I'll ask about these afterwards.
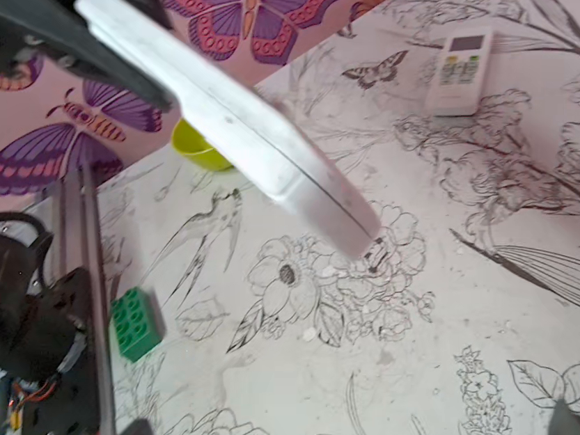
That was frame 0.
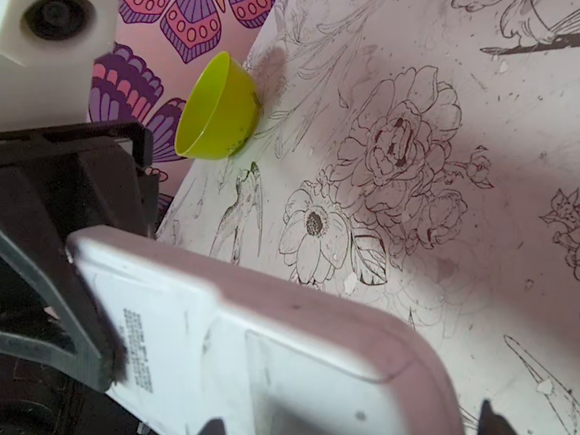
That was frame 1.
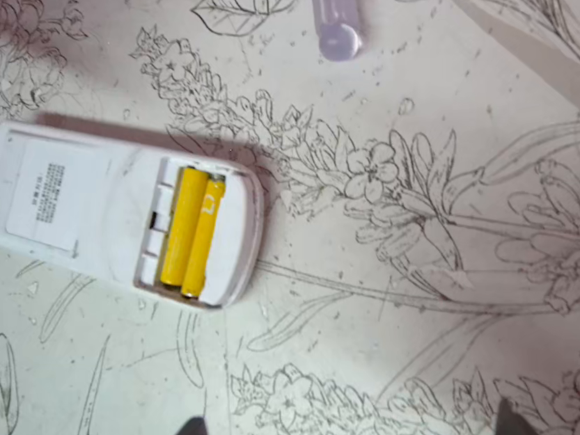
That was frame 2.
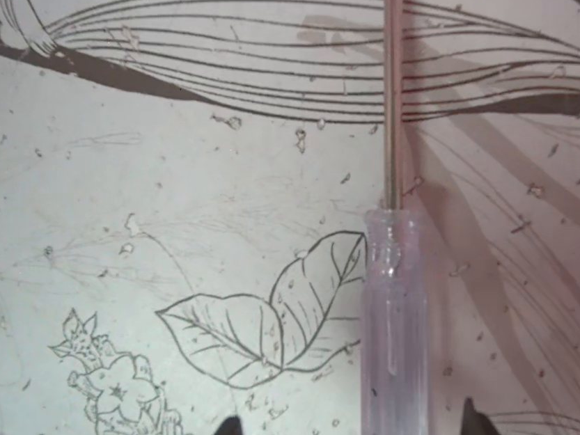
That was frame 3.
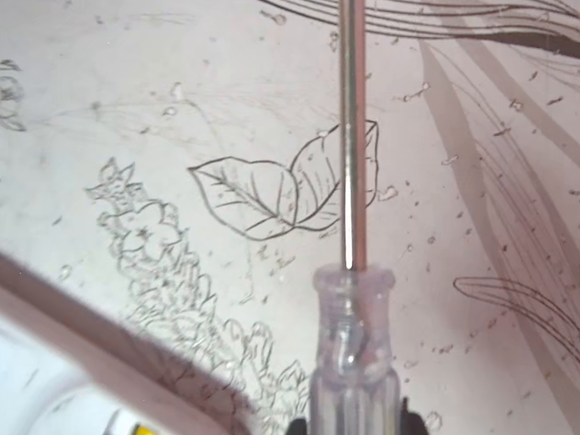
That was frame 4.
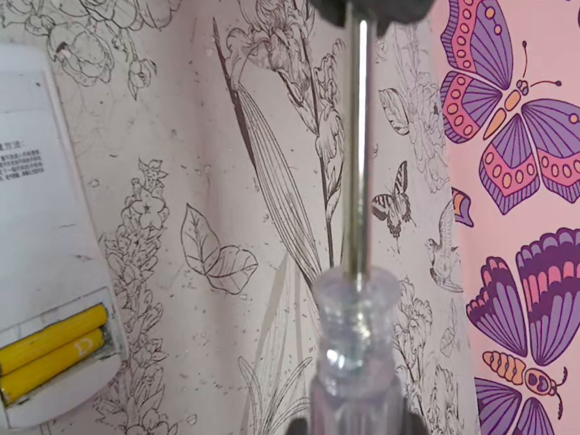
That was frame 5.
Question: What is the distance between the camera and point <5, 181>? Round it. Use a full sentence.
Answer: The z-distance from the camera to point <5, 181> is 0.21 m.

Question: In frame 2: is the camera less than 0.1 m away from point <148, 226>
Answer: no

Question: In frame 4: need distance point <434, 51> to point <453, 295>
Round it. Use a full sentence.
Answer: The real-world distance between point <434, 51> and point <453, 295> is approximately 0.08 m.

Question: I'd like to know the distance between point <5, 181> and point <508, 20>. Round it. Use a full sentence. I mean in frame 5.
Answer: The vector from point <5, 181> to point <508, 20> has a length of 0.58 m.

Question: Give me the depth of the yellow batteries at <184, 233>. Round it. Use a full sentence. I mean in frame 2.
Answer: Along the camera's viewing axis, the yellow batteries at <184, 233> are 0.19 m out.

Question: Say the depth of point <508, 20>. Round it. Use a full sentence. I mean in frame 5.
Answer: In camera coordinates, point <508, 20> has a depth of 0.56 m.

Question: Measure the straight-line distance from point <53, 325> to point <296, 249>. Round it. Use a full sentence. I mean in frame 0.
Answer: The 3D distance between point <53, 325> and point <296, 249> comes to 0.23 m.

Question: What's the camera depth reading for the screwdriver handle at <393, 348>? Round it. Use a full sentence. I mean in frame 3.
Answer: Seen from the camera, the screwdriver handle at <393, 348> lies at a depth of 0.13 m.

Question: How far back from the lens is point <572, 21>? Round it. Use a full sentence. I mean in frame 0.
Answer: The picture puts point <572, 21> at a depth of 0.49 m.

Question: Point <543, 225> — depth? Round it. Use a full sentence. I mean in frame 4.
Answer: The picture puts point <543, 225> at a depth of 0.15 m.

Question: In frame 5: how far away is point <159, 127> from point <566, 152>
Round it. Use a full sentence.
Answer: From point <566, 152> to point <159, 127> it is 0.48 m.

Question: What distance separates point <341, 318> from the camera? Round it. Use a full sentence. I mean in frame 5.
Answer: The depth of point <341, 318> is 0.09 m.

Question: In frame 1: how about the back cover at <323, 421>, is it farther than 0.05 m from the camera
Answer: yes

